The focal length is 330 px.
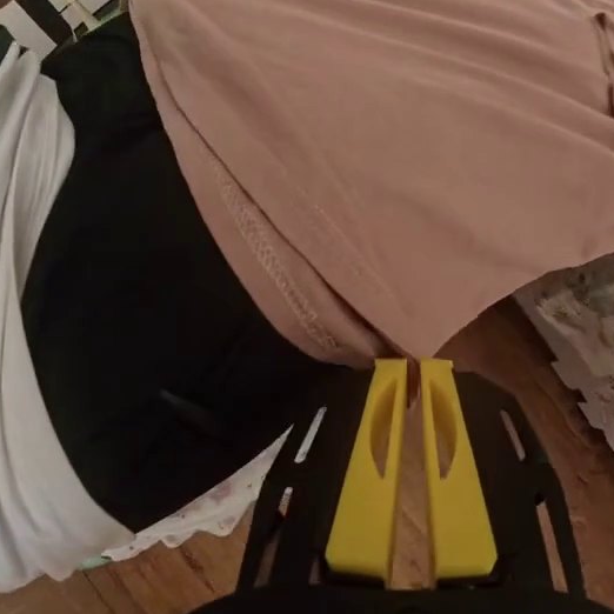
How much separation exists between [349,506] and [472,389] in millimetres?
52

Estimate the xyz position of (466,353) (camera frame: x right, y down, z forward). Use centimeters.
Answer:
(36.9, 10.2, 69.5)

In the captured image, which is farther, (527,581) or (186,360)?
(186,360)

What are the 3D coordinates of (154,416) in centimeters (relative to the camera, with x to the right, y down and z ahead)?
(-6.9, 4.4, 13.6)

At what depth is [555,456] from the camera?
58.3cm

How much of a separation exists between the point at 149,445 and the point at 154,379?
3.4 cm

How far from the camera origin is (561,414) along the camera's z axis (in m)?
0.603

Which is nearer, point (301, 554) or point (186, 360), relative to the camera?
point (301, 554)

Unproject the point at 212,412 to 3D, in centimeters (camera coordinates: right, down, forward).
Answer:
(-4.4, 4.4, 14.1)

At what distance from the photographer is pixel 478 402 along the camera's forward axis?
82mm

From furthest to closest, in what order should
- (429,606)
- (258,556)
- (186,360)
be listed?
(186,360) → (258,556) → (429,606)

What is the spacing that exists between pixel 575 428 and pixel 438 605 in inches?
34.65

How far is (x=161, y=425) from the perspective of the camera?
0.138m

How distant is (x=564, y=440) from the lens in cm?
58.6

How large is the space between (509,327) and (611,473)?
0.520m

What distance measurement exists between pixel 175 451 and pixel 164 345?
2.03 inches

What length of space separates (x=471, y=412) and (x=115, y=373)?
137mm

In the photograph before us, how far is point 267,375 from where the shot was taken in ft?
0.483

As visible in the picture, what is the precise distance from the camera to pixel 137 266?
0.135 metres

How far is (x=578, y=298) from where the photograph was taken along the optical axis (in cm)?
31.9

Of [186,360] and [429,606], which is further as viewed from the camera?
[186,360]

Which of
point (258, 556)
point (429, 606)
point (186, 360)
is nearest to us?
point (429, 606)

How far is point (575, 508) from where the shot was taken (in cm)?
53.5
